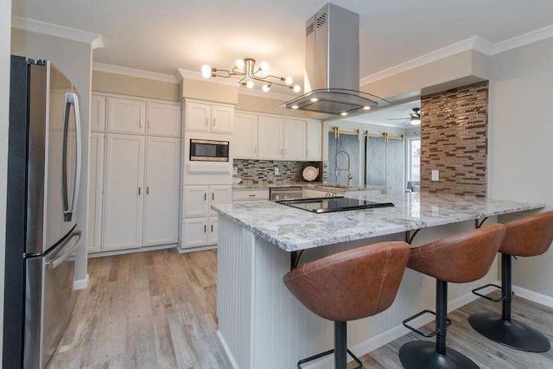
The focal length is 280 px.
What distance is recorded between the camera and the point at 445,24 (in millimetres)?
2459

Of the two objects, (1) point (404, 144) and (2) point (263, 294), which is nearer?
(2) point (263, 294)

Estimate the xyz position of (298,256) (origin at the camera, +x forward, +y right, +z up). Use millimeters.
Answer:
(1512, 121, -394)

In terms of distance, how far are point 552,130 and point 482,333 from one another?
6.24 feet

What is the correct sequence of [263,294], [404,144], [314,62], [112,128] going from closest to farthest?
[263,294], [314,62], [112,128], [404,144]

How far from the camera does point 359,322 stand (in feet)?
5.85

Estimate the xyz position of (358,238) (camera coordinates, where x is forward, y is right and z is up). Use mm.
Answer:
(1241, 368, -242)

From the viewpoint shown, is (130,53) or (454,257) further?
(130,53)

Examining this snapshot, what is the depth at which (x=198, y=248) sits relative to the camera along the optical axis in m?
4.03

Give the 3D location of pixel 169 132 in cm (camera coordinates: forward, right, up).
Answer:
(398, -154, 75)

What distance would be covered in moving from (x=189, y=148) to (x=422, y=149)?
3.13 meters

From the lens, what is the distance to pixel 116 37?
2.84 meters

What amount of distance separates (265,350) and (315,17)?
2432mm

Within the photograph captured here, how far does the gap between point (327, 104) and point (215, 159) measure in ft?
7.03

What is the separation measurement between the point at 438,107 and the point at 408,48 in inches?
33.7

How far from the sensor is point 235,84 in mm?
4133

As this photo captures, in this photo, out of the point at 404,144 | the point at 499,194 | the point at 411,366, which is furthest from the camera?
the point at 404,144

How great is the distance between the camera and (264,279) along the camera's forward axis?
1.41 m

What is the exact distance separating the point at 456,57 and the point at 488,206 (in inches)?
63.9

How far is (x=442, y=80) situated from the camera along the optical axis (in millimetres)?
2930

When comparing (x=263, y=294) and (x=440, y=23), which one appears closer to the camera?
(x=263, y=294)

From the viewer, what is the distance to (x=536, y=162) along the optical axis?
258 cm

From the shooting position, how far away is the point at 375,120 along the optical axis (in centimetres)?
656
